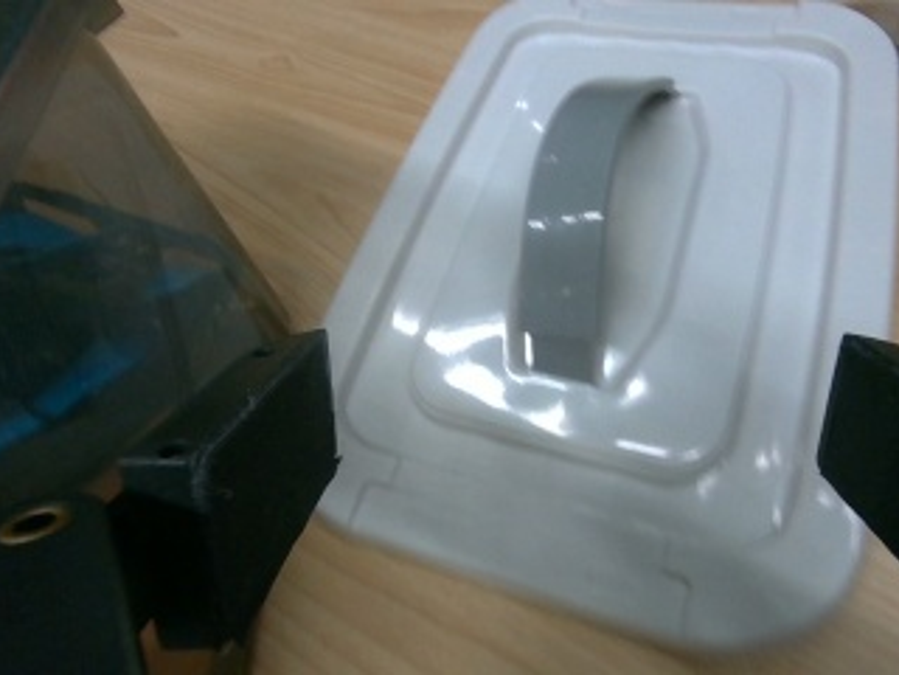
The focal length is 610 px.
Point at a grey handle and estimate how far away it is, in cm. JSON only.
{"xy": [560, 282], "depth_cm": 17.0}
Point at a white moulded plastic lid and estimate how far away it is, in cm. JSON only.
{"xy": [622, 493], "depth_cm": 16.8}
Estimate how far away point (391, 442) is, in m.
0.184
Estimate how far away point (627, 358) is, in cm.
18.3
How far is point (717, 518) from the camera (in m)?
0.160
